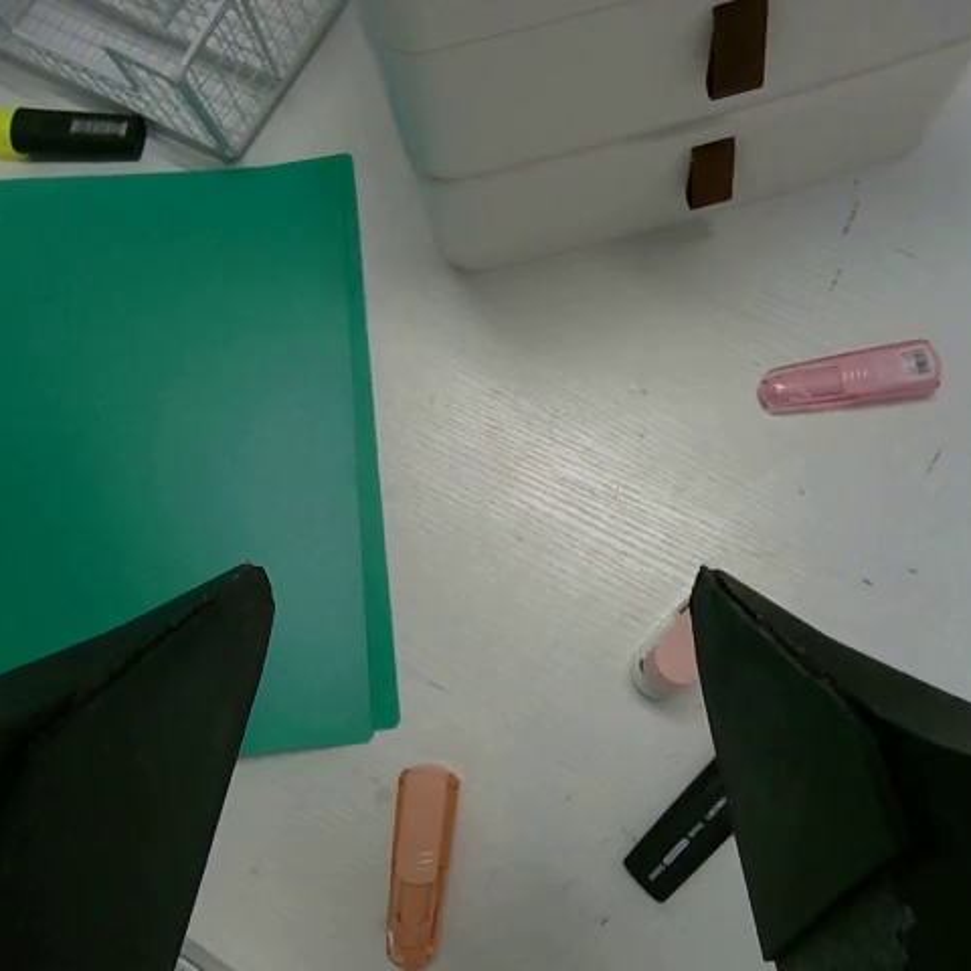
Q: how far are the fingertips from the green cover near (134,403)? I need it in meters. A rough figure will do. approx. 0.33 metres
left or right to line up w/ the small brown handle near (737,65)? right
Would the hand remain short of the small brown handle near (737,65) following a 0.3 metres forward move along its axis? Yes or no? no
